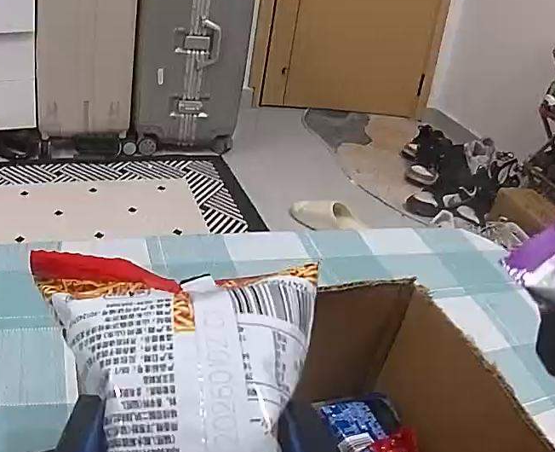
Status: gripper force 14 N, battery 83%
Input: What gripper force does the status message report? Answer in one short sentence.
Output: The reported gripper force is 14 N.
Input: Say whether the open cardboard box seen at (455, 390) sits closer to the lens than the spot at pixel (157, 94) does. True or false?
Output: true
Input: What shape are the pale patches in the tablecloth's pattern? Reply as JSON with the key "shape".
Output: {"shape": "square"}
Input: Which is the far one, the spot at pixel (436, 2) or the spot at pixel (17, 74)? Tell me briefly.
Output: The spot at pixel (436, 2) is the farther one.
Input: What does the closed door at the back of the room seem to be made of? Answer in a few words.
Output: Wood
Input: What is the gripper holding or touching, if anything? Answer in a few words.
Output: A printed snack-style packet
